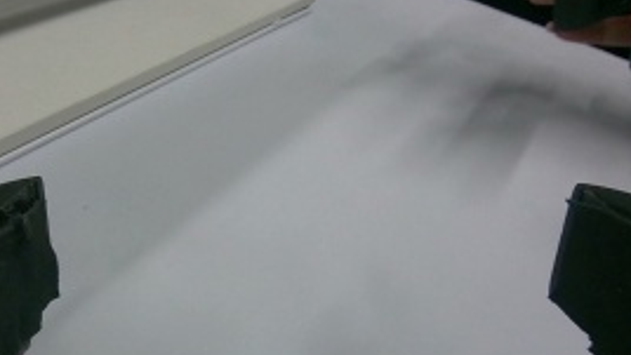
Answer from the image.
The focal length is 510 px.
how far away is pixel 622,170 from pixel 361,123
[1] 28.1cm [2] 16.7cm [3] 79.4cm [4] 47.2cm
[2] 16.7cm
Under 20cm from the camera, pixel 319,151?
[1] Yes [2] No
[2] No
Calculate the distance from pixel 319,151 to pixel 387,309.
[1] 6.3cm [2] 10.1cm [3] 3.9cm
[2] 10.1cm
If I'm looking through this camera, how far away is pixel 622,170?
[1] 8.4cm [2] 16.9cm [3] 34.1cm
[3] 34.1cm
